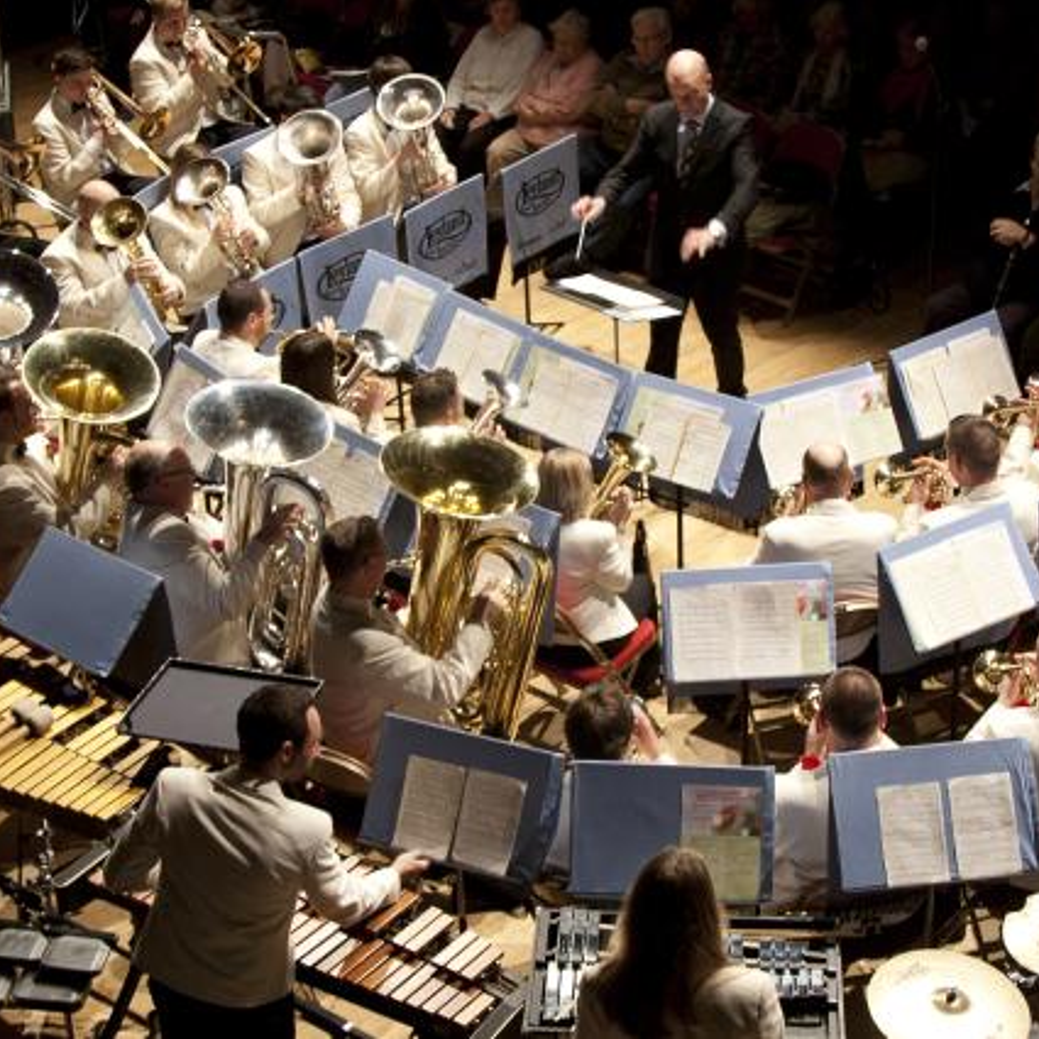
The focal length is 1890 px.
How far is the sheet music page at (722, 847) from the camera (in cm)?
510.2
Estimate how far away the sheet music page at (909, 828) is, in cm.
511.7
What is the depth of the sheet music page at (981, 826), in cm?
514.1
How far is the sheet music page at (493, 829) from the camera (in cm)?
513.7
